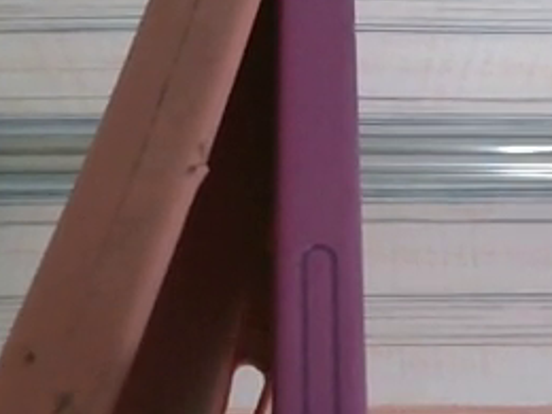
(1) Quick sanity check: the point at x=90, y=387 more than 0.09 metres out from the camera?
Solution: nope
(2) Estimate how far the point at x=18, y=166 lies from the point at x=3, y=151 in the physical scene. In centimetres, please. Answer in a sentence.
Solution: Between the point at x=3, y=151 and the point at x=18, y=166, the distance is 1.8 centimetres.
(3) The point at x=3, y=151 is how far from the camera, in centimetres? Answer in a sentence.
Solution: Relative to the camera, the point at x=3, y=151 sits at a depth of 78.2 centimetres.
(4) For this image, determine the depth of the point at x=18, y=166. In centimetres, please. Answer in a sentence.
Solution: In camera coordinates, the point at x=18, y=166 has a depth of 78.5 centimetres.
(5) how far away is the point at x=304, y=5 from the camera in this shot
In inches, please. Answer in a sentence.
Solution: The depth of the point at x=304, y=5 is 3.6 inches.
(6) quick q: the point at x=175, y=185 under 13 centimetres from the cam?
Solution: yep
